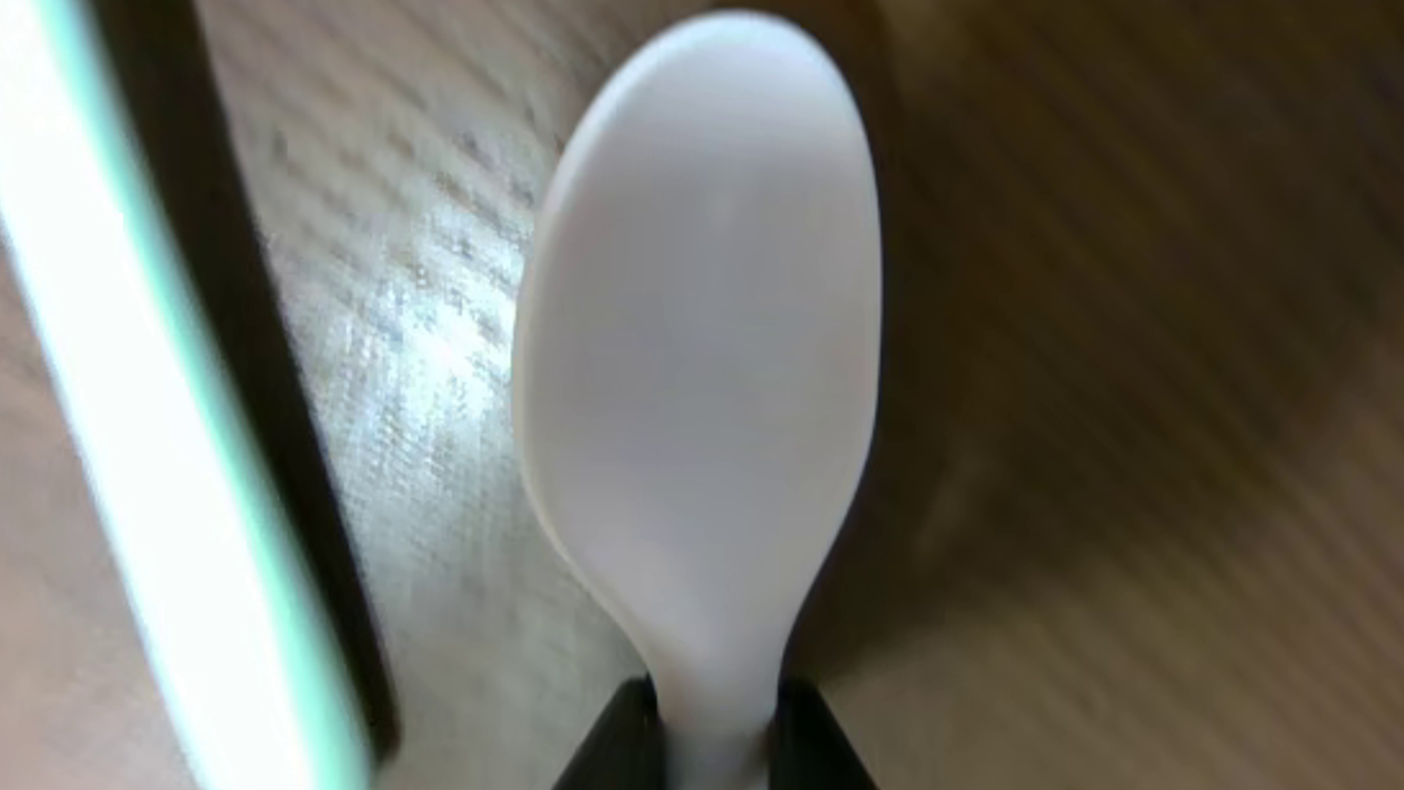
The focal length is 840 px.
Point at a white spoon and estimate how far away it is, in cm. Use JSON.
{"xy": [702, 291], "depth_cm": 7.3}
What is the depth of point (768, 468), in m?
0.081
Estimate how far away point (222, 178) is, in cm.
7.9
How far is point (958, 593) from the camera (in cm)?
9.8
